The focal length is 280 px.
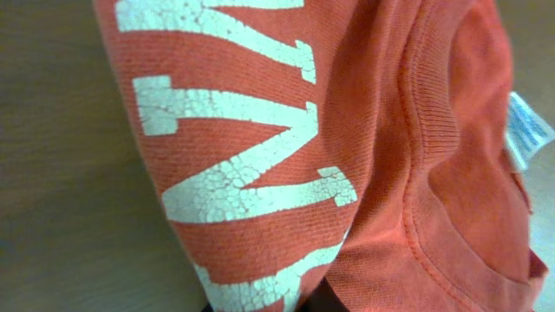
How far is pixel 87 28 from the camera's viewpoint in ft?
0.37

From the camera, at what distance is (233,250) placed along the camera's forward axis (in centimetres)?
7.0

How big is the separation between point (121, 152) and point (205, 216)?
68 mm

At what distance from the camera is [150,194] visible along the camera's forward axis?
12.2cm

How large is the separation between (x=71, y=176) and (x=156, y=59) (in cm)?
7.2

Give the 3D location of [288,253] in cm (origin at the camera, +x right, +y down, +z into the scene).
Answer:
(0.3, 2.6, 7.4)

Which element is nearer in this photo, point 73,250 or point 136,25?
point 136,25

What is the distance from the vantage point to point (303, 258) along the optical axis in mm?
76

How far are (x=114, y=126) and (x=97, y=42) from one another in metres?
0.04

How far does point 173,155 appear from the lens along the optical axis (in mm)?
75

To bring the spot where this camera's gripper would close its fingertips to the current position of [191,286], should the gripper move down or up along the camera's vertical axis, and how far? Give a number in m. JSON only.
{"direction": "down", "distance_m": 0.026}

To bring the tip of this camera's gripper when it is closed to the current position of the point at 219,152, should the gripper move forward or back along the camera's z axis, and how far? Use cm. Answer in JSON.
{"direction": "back", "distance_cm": 1.8}

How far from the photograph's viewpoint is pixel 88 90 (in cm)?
11.4

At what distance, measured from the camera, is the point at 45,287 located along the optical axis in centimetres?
11.1

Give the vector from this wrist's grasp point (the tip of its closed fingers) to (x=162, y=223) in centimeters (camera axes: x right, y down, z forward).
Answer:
(-5.0, -0.4, 2.9)

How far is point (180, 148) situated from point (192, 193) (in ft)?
0.04

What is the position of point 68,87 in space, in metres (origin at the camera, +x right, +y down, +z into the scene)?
(-0.084, -0.027, 0.111)

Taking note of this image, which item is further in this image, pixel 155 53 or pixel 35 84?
pixel 35 84

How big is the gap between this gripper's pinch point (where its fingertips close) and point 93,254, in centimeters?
7.9

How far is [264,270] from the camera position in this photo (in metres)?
0.07

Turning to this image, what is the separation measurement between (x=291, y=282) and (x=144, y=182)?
0.08 meters

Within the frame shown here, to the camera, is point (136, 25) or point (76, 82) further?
point (76, 82)

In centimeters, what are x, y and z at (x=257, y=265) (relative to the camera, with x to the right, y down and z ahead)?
(-0.5, 2.7, 6.9)

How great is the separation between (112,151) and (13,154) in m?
0.03

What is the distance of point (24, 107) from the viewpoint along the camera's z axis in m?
0.11
